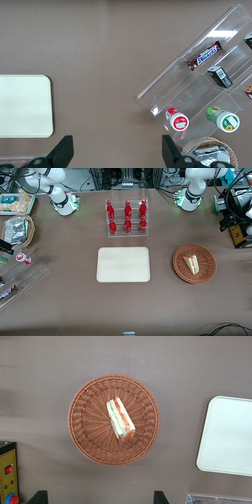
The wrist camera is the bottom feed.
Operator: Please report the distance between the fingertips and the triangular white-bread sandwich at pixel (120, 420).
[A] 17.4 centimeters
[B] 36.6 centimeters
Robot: [B]
